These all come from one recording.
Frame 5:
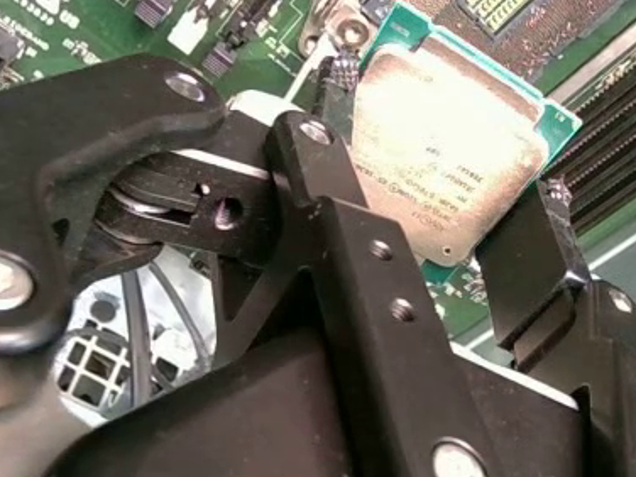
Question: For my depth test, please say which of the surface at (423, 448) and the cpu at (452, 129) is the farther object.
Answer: the cpu at (452, 129)

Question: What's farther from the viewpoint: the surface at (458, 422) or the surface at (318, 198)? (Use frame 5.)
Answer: the surface at (318, 198)

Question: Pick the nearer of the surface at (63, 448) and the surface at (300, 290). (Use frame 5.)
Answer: the surface at (63, 448)

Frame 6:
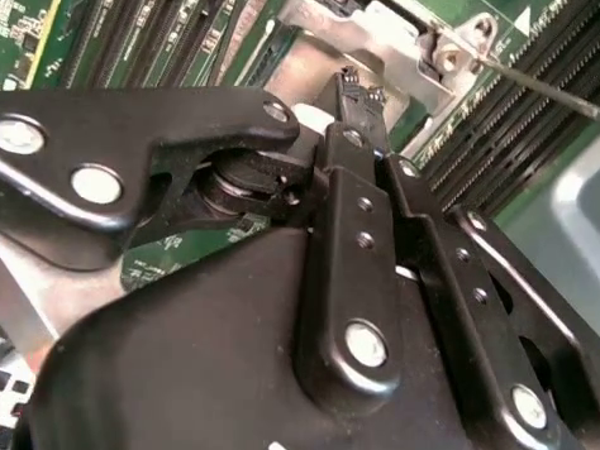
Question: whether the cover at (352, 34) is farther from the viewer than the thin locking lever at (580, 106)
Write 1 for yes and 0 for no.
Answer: 1

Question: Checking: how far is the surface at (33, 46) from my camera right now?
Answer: 0.152 m

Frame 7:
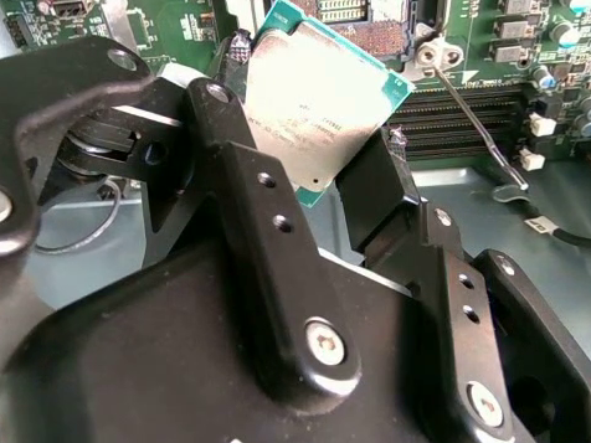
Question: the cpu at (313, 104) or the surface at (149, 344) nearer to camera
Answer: the surface at (149, 344)

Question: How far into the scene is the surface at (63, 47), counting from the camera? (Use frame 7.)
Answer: 0.094 m

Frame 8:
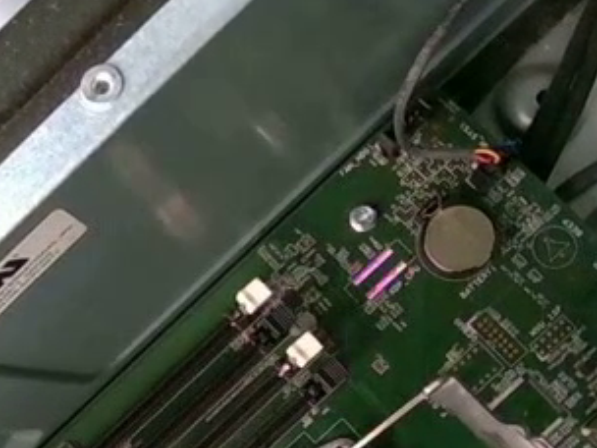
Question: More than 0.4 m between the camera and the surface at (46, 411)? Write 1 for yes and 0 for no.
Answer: 0

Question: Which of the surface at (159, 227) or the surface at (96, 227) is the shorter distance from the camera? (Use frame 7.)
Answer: the surface at (159, 227)

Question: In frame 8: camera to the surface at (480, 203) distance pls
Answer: 0.237 m

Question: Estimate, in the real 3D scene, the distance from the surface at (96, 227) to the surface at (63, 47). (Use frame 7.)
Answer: 0.173 m

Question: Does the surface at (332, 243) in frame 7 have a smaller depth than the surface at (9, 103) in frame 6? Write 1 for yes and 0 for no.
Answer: 0

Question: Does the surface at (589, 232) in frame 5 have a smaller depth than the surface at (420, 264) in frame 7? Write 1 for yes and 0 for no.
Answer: 0

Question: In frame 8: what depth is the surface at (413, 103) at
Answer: 0.240 m

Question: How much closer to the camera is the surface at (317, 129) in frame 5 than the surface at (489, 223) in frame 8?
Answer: 0.107 m

